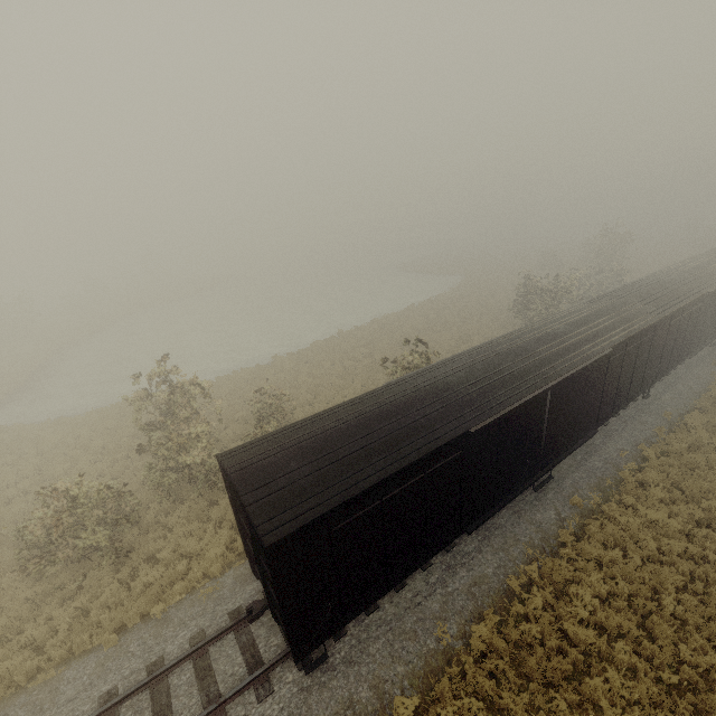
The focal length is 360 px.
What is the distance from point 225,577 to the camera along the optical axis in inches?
455

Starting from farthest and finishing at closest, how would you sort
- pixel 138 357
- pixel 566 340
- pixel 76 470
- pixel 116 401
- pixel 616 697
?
pixel 138 357 > pixel 116 401 > pixel 76 470 > pixel 566 340 > pixel 616 697

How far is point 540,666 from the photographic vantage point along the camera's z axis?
29.2 feet

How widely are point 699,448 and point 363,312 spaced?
103 ft

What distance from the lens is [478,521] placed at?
10.8 m

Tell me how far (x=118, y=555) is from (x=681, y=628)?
17193 mm

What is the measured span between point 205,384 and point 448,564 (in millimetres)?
11500

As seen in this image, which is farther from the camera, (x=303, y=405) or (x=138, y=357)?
(x=138, y=357)

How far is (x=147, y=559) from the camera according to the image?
12.9m

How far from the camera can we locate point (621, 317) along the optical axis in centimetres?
1513

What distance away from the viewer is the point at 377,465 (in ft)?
26.6

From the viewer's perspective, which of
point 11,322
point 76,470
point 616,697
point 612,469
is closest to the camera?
point 616,697

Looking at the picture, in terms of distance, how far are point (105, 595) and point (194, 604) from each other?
9.91 ft

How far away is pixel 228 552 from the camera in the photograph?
12812 mm

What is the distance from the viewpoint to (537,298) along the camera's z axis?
25094 mm

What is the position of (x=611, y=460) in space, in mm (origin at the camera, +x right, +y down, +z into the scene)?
(10341, 4177, 14609)

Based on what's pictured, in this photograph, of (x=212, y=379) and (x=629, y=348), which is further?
(x=212, y=379)

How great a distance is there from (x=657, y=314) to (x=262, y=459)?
56.0 feet

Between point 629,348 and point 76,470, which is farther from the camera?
point 76,470

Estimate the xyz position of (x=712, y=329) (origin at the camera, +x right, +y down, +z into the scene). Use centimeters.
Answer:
(2032, -164, 2055)
